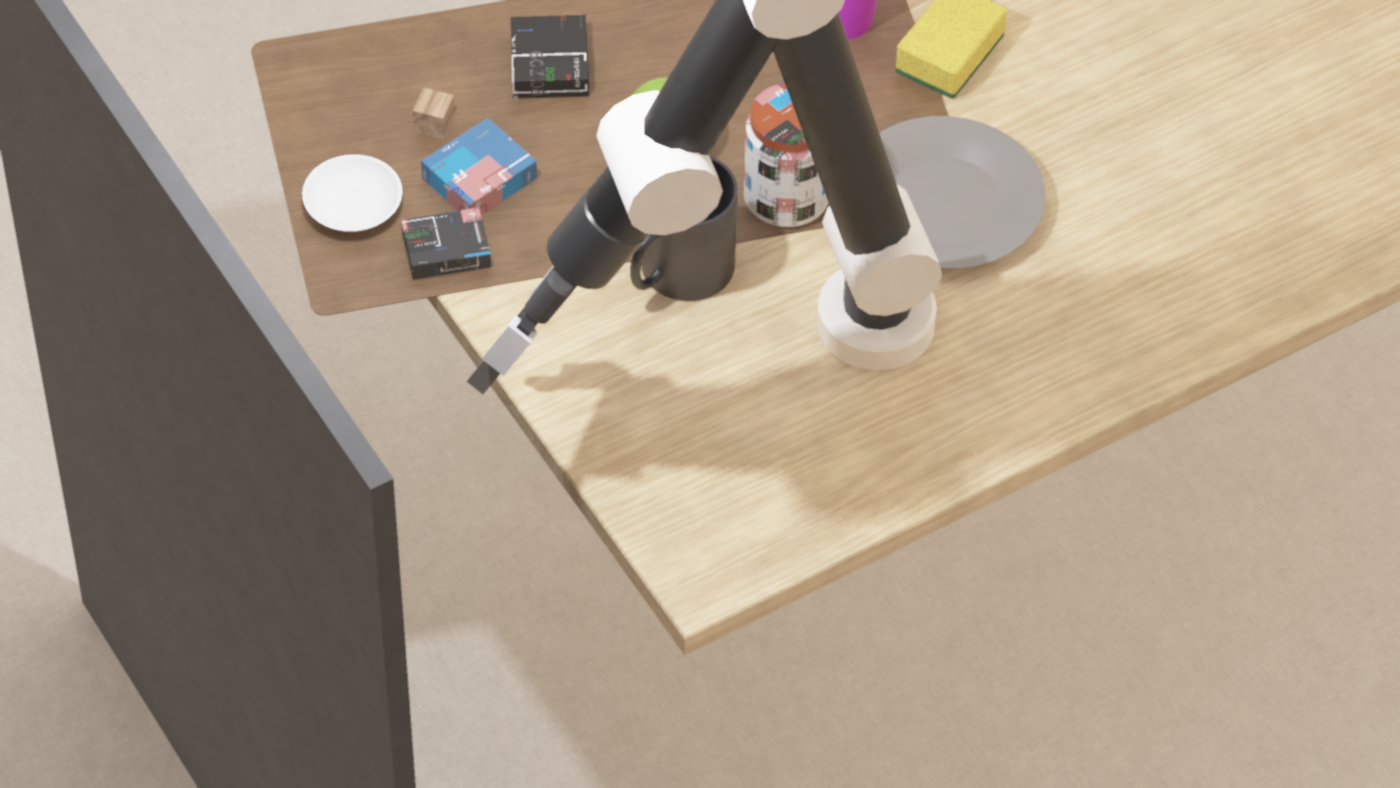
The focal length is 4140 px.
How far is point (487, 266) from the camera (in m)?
3.859
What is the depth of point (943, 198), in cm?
391.7
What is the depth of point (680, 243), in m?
3.776
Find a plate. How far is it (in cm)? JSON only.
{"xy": [966, 186], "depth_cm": 392.6}
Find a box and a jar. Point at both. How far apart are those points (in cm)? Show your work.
Box: pixel (549, 56), depth: about 398.8 cm
Jar: pixel (780, 164), depth: about 382.1 cm
Gap across the image: about 24.7 cm
Depth gap = 398.8 - 382.1 = 16.7 cm
Straight-line distance = sqrt(gap across the image^2 + depth gap^2) = sqrt(24.7^2 + 16.7^2) = 29.8 cm
